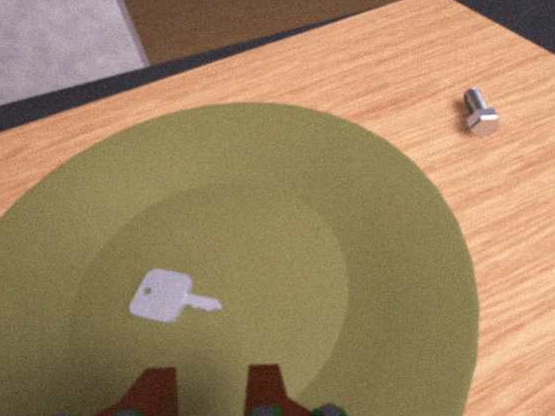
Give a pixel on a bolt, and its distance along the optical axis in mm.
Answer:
(480, 115), 230 mm

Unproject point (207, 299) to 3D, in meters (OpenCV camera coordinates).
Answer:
(-0.033, 0.043, 0.188)

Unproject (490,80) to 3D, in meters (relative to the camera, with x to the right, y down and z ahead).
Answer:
(0.147, -0.088, 0.274)

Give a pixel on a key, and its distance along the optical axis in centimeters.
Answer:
(168,297), 19.1 centimeters

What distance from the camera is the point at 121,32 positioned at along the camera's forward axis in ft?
4.380

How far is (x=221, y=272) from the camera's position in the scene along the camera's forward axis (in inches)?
7.84

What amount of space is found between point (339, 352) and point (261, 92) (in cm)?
20.1

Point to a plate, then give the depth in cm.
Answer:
(251,237), 21.0 cm

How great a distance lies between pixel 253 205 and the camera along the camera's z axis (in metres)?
0.225

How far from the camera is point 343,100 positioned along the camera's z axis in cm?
28.1

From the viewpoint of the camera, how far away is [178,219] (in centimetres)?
22.5

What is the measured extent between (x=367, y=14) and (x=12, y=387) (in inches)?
14.23

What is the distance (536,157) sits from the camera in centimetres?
22.5

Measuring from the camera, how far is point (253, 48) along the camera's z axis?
0.344 m

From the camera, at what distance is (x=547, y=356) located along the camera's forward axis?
0.159 meters
